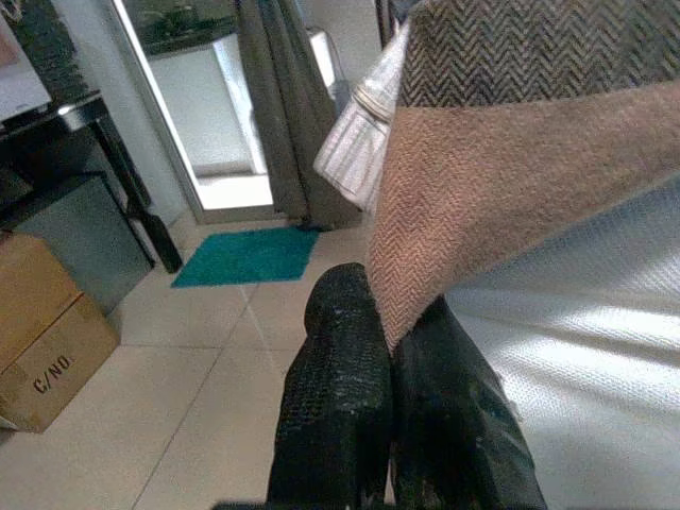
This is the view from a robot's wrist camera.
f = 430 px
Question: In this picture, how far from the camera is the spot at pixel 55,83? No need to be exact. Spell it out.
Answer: One thousand one hundred thirty-one millimetres

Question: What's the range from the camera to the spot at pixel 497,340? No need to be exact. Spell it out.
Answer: Ninety-six millimetres

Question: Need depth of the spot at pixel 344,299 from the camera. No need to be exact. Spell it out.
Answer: Sixty-eight millimetres

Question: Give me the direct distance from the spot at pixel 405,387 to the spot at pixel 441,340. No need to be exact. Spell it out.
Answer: Nine millimetres

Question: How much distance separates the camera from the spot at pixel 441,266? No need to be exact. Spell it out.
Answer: Sixty-three millimetres

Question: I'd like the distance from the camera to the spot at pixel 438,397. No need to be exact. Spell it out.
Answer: Fifty-seven millimetres

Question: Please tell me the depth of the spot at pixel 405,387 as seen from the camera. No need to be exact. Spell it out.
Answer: Sixty millimetres

